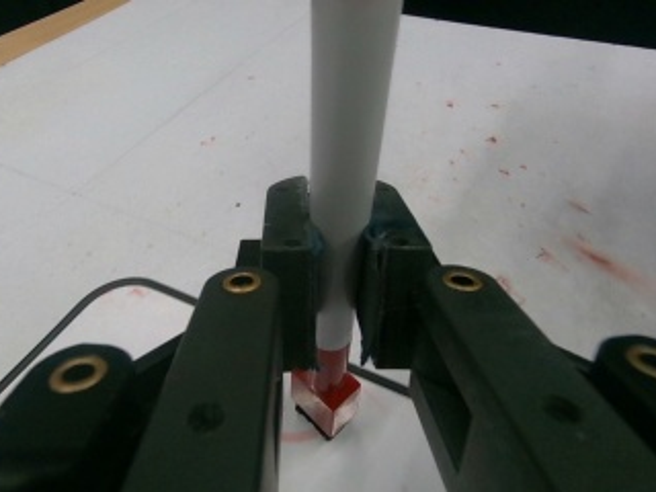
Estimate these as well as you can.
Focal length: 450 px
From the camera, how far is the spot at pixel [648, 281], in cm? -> 17.9 centimeters
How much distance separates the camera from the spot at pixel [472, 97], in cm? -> 27.7 centimeters
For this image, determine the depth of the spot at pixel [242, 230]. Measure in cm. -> 19.3 centimeters
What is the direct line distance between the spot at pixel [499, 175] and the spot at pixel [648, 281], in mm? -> 78 millimeters
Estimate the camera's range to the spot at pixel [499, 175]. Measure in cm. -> 22.3 centimeters
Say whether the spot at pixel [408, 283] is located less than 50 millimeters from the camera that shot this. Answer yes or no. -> no
